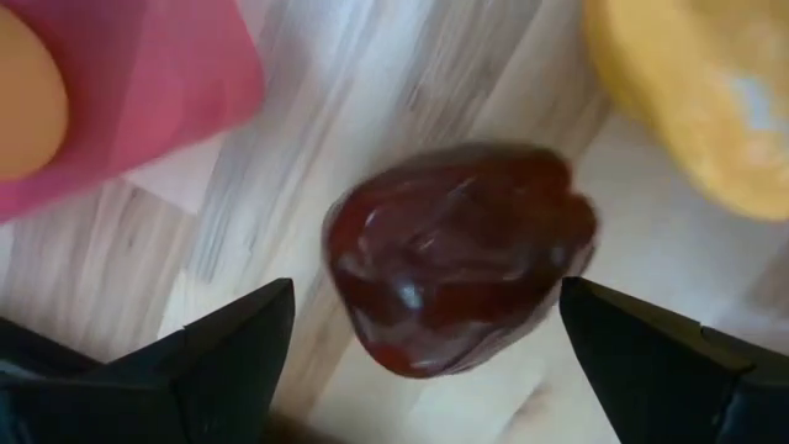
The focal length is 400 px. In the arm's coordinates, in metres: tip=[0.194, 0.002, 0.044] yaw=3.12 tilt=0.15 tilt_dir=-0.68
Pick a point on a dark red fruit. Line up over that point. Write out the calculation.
Dark red fruit: pixel (457, 257)
Spot straight below the gripper: (433, 295)
Error right in the picture ≈ 0.006 m
Error up in the picture ≈ 0.012 m
Picture right, in the arm's axes = (cos(yaw), sin(yaw)) = (cos(3.12), sin(3.12)) = (-1.000, 0.022)
Picture up, in the arm's axes = (-sin(yaw), cos(yaw)) = (-0.022, -1.000)
Move = error right · picture right + error up · picture up = 0.006 · (-1.000, 0.022) + 0.012 · (-0.022, -1.000) = (-0.006, -0.012) m
New position = tip + move = (0.194, 0.002) + (-0.006, -0.012) = (0.188, -0.010) m
Length of the move = √((-0.006)² + (-0.012)²) = 0.013 m
Lined up to begin with (within 0.02 m)? 0.013 < 0.02, so yes
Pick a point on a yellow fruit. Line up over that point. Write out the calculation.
Yellow fruit: pixel (702, 91)
Spot straight below the gripper: (433, 295)
Error right in the picture ≈ 0.063 m
Error up in the picture ≈ 0.053 m
Picture right, in the arm's axes = (cos(yaw), sin(yaw)) = (cos(3.12), sin(3.12)) = (-1.000, 0.022)
Picture up, in the arm's axes = (-sin(yaw), cos(yaw)) = (-0.022, -1.000)
Move = error right · picture right + error up · picture up = 0.063 · (-1.000, 0.022) + 0.053 · (-0.022, -1.000) = (-0.064, -0.052) m
New position = tip + move = (0.194, 0.002) + (-0.064, -0.052) = (0.130, -0.050) m
Length of the move = √((-0.064)² + (-0.052)²) = 0.082 m
Lined up to begin with (within 0.02 m)? 0.082 ≥ 0.02, so no
